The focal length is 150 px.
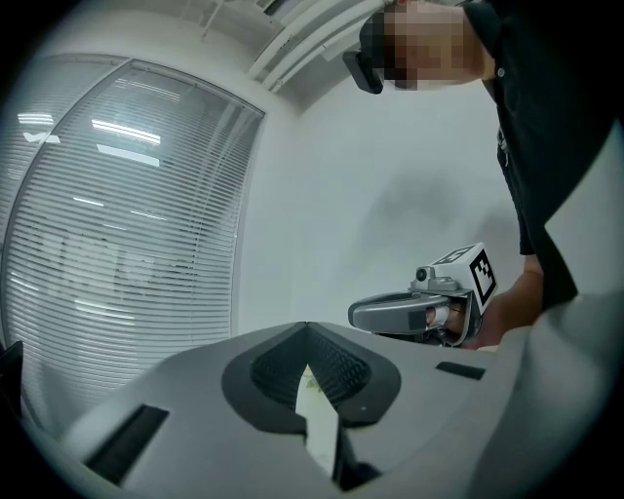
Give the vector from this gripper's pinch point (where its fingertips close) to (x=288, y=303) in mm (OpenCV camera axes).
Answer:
(-131, 229, 628)

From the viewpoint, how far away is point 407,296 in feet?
0.59

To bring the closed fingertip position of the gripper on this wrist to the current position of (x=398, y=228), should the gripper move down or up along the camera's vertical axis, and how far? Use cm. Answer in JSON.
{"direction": "up", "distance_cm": 12.3}

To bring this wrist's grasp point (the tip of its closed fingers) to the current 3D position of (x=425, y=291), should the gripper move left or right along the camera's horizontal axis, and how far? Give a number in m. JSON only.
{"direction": "right", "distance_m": 0.141}

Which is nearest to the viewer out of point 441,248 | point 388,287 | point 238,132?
point 441,248

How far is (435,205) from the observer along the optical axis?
362mm

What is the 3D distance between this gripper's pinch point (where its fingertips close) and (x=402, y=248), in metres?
0.42

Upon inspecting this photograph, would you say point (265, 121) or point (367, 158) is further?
point (265, 121)

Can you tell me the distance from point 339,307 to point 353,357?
51.6 cm

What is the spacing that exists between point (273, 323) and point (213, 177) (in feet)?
2.44

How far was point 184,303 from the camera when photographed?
429 millimetres

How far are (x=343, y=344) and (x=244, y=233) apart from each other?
658 millimetres

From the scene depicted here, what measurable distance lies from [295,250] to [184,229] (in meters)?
0.51

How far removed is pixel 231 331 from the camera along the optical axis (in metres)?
0.53

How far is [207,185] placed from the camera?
1.769ft

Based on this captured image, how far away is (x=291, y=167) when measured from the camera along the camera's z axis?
893 millimetres

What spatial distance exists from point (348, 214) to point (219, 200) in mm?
568

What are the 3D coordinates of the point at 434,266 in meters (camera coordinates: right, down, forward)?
(0.170, 0.023, 0.169)

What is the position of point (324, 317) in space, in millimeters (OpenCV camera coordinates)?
(53, 283, 582)

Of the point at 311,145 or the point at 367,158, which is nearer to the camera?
the point at 367,158

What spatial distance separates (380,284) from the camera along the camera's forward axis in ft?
1.49

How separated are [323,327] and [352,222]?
0.52 meters

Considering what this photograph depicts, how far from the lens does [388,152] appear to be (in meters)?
0.49

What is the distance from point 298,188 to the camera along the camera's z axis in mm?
829

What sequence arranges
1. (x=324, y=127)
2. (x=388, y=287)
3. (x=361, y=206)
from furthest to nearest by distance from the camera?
(x=324, y=127) > (x=361, y=206) > (x=388, y=287)

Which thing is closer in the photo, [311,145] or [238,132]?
[238,132]

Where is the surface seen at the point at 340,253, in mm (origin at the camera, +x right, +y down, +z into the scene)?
(116, 17, 579)
